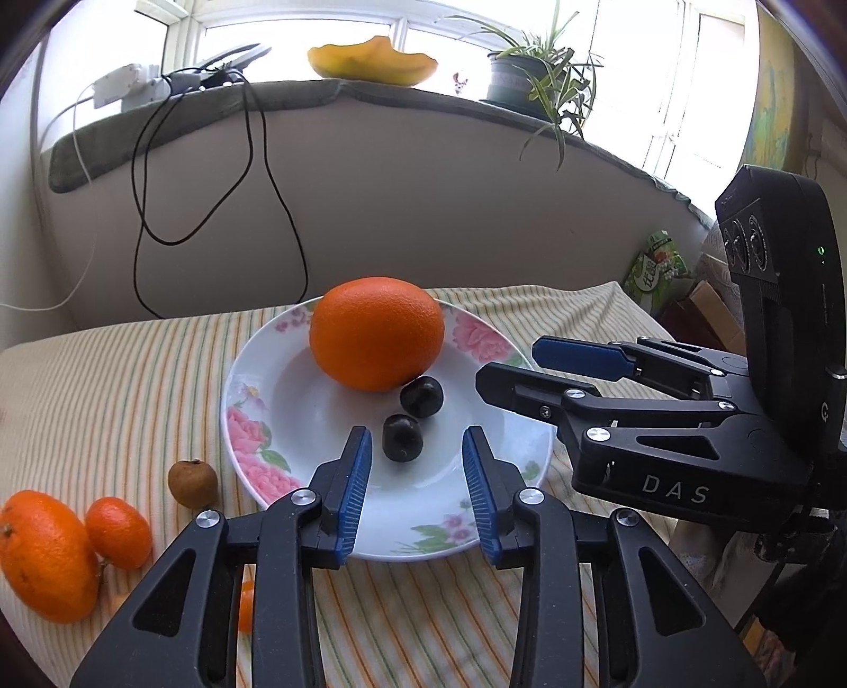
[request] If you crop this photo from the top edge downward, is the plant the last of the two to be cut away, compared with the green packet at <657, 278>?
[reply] No.
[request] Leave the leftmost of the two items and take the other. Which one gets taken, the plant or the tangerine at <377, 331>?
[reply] The plant.
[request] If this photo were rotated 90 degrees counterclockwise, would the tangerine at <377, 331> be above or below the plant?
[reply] Below.
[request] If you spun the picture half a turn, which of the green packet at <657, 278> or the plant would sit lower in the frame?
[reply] The plant.
